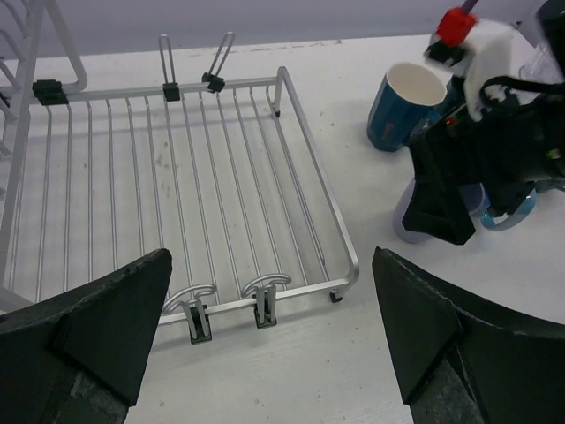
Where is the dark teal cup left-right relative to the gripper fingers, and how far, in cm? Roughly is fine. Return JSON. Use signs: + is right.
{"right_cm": 17}

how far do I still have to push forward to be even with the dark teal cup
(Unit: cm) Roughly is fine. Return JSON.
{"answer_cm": 34}

